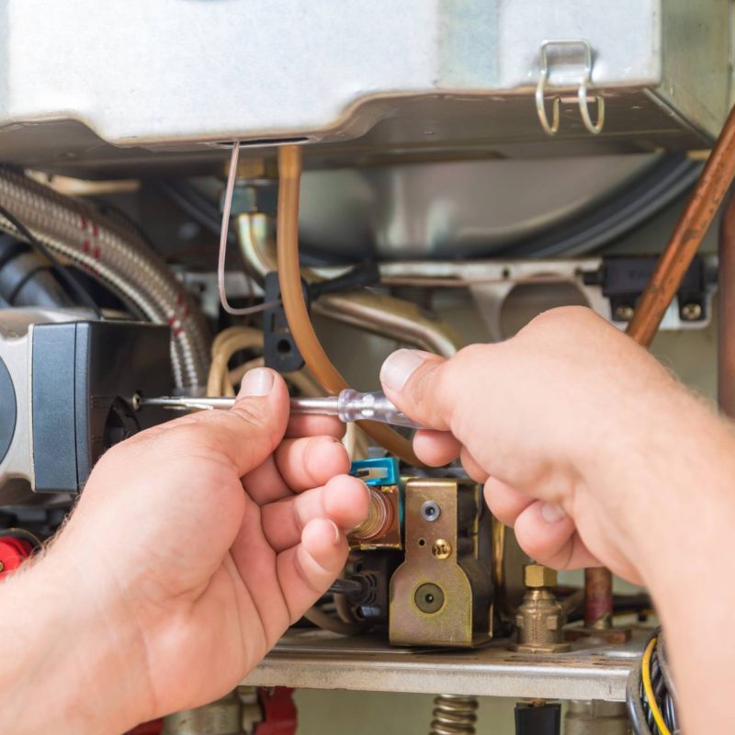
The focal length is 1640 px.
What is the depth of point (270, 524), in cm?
77.7
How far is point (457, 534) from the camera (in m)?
0.767
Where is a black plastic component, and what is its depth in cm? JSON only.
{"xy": [90, 393], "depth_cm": 76.6}
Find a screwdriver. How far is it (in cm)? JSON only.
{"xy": [313, 407], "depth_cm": 77.0}
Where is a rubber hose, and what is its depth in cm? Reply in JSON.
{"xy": [298, 299], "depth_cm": 78.8}
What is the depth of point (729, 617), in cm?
56.3
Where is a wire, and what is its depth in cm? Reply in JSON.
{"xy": [224, 243], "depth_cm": 76.6}
